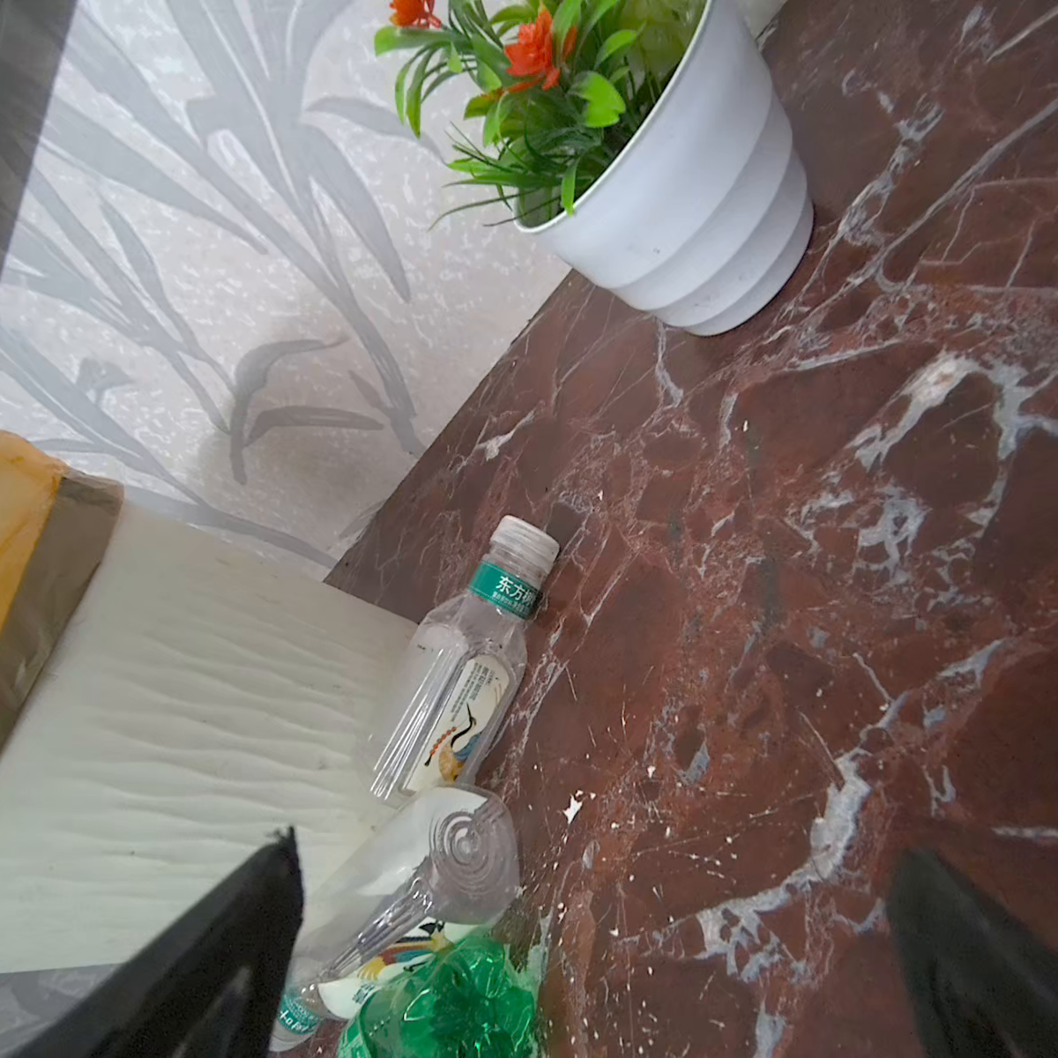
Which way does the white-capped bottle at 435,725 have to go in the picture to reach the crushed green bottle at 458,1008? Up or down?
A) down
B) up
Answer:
A
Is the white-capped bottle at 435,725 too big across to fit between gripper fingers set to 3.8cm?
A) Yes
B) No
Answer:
A
